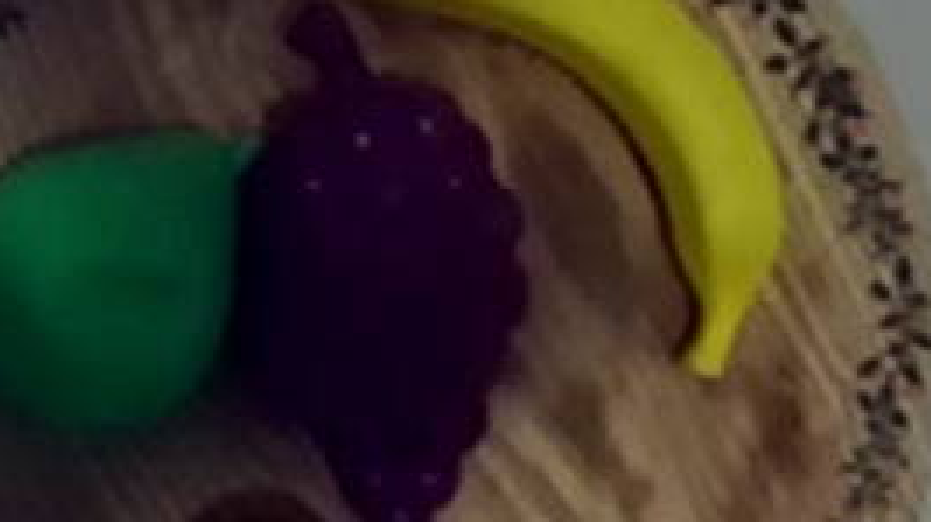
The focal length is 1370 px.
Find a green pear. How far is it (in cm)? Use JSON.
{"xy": [89, 264], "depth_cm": 27.2}
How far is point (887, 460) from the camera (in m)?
0.39
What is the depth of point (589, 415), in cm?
36.6
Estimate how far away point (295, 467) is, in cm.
33.6
